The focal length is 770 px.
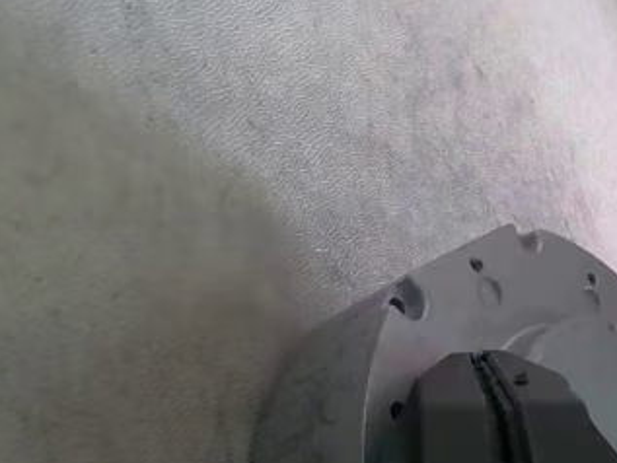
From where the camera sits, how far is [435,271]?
112 millimetres

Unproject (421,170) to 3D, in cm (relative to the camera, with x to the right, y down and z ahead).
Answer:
(2.7, -1.4, 18.2)

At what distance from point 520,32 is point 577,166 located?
0.05 metres

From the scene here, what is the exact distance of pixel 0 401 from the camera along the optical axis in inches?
3.27

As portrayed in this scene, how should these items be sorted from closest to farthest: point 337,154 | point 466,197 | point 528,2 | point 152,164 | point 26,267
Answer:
1. point 26,267
2. point 152,164
3. point 337,154
4. point 466,197
5. point 528,2

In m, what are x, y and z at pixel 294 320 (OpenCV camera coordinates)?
(-0.002, 0.015, 0.127)

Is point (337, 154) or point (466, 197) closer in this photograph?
point (337, 154)

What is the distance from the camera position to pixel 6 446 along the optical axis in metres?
0.08

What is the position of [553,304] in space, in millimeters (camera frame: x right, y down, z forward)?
(42, 12, 127)

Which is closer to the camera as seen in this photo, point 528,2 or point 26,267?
point 26,267

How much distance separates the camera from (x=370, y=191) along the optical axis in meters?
0.16

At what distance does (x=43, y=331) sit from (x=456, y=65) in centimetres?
16.1

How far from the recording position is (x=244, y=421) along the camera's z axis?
10.9 cm

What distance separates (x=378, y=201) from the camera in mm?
162

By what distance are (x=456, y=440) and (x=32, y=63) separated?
0.235ft

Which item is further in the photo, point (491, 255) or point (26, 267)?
point (491, 255)

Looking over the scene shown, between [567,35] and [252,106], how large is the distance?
24.8 cm

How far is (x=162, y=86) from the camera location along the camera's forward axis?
12.1 cm

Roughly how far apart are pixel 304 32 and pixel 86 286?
8.3cm

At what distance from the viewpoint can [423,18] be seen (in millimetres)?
213

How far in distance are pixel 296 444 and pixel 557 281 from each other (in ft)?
0.20

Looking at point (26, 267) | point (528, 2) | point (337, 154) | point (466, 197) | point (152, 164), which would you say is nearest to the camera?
point (26, 267)

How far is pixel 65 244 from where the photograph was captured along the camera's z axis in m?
0.10
